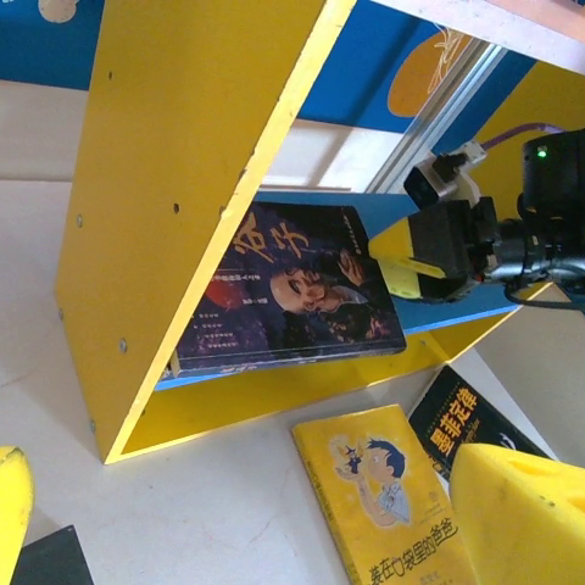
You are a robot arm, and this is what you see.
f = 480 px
What's the spacing between the jaw tips and the dark portrait-cover book at (296, 293)? Tell me briefly. Answer: Estimated at 296 mm.
